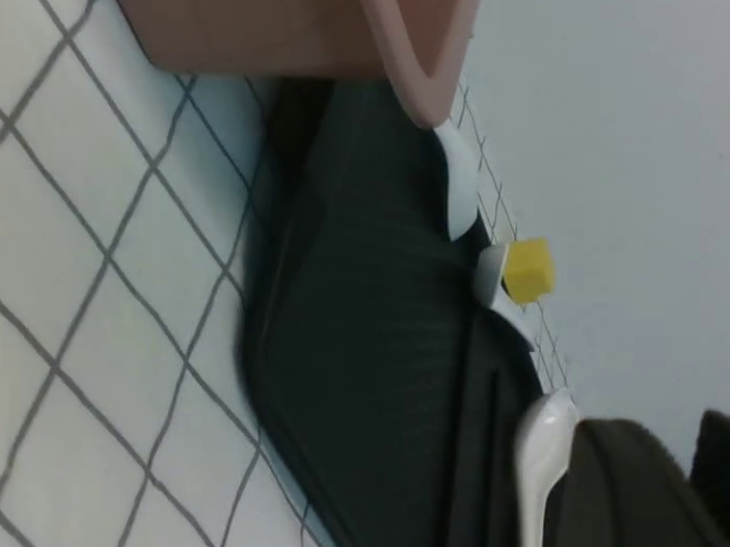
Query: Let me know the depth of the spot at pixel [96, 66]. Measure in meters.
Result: Looking through the camera, the spot at pixel [96, 66] is about 0.252 meters away.
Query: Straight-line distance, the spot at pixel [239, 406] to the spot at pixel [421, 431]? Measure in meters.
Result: The real-world distance between the spot at pixel [239, 406] and the spot at pixel [421, 431] is approximately 0.194 meters.
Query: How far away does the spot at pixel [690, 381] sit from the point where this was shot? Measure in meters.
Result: The depth of the spot at pixel [690, 381] is 0.837 meters.
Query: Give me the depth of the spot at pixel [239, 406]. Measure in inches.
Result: The distance from the camera to the spot at pixel [239, 406] is 11.7 inches.
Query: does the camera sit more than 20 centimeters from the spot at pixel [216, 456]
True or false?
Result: True
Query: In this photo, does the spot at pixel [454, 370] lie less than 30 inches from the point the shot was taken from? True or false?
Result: True
